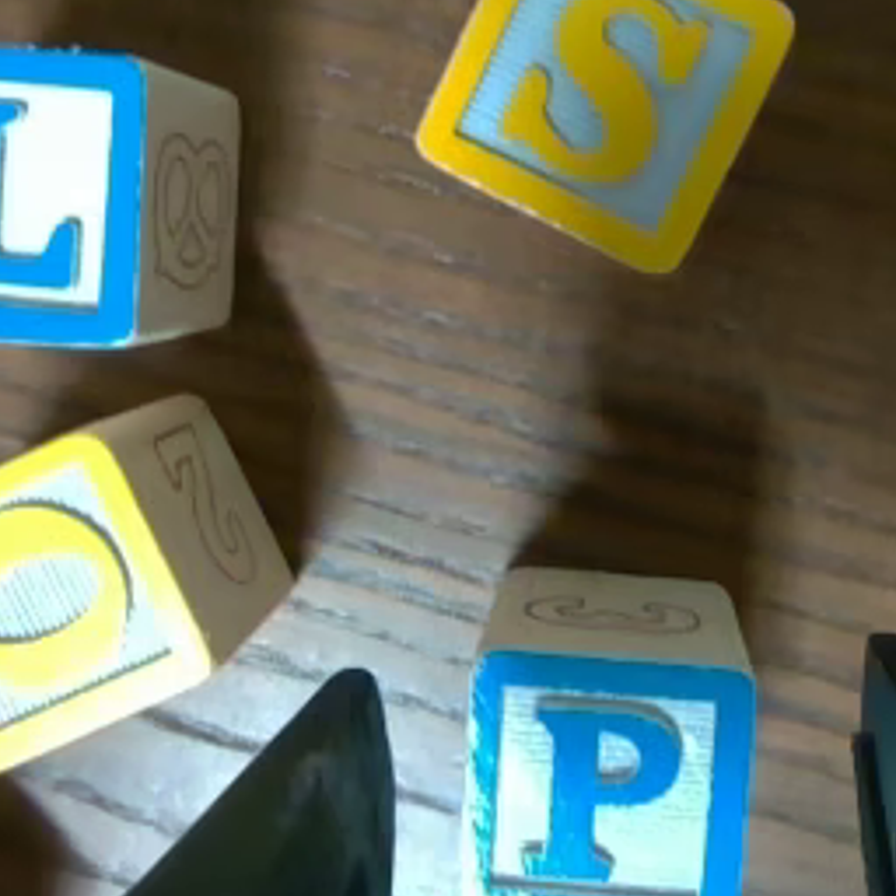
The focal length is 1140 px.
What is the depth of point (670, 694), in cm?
11.7
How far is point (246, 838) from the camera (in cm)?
6.8
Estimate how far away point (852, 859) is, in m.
0.150
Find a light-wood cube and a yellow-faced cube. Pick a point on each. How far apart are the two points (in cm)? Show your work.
Light-wood cube: pixel (85, 572), depth ≈ 11.9 cm
Yellow-faced cube: pixel (621, 50), depth ≈ 11.3 cm
Difference across the image ≈ 7.7 cm
Depth difference = 11.9 − 11.3 = 0.6 cm
Distance = √(difference across the image² + depth difference²) = √(7.7² + 0.6²) = 7.7 cm
